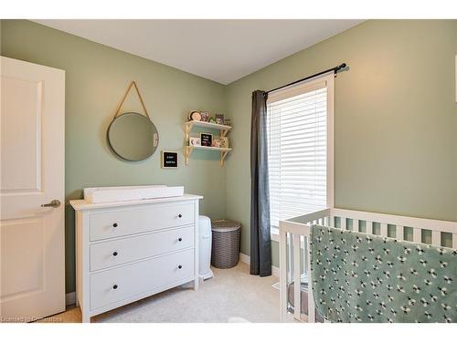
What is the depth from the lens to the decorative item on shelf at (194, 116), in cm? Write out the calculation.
Edge pixels: (188, 116), (201, 116)
Actual size across the view ≈ 15.7 cm
Size in pixels = 201 - 188 = 13 px
Focal length ≈ 220 px
Depth = focal length × actual size / size in pixels = 220 × 15.7 / 13 = 265.7 cm
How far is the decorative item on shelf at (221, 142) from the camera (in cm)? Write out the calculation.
Edge pixels: (212, 142), (228, 142)
Actual size across the view ≈ 21.7 cm
Size in pixels = 228 - 212 = 16 px
Depth = focal length × actual size / size in pixels = 220 × 21.7 / 16 = 298.4 cm
